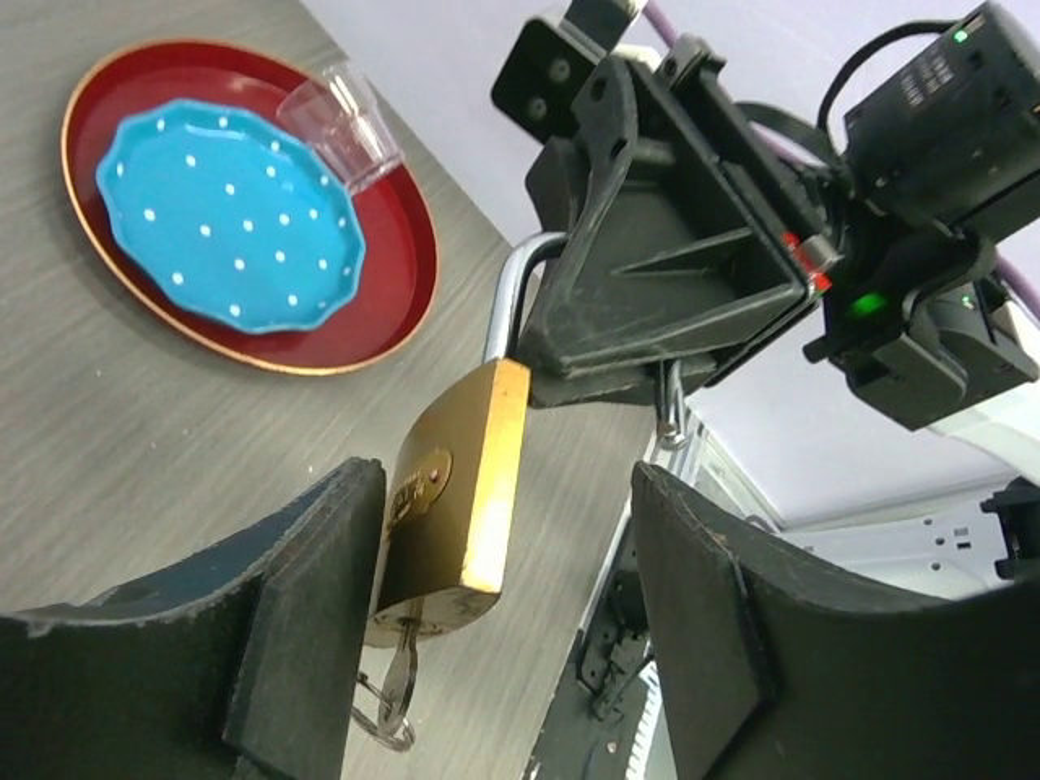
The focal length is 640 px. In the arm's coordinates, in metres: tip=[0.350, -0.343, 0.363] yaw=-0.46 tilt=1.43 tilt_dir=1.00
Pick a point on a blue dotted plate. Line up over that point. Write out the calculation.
Blue dotted plate: pixel (229, 212)
Where the gripper would land: (157, 644)
Offset right in the picture ~ -0.035 m, ignoring height (the point only appears right of the landing spot because of the viewpoint)
Offset up in the picture ~ 0.313 m
Picture right, in the arm's axes = (cos(yaw), sin(yaw)) = (cos(-0.46), sin(-0.46)) = (0.896, -0.444)
Picture up, in the arm's axes = (-sin(yaw), cos(yaw)) = (0.444, 0.896)
Move = offset right * picture right + offset up * picture up = -0.035 * (0.896, -0.444) + 0.313 * (0.444, 0.896) = (0.108, 0.296) m
Goal = tip + move = (0.350, -0.343) + (0.108, 0.296) = (0.458, -0.047) m
Distance to move = sqrt(0.108**2 + 0.296**2) = 0.315 m
Already lined up (within 0.02 m)? 0.315 >= 0.02, so no
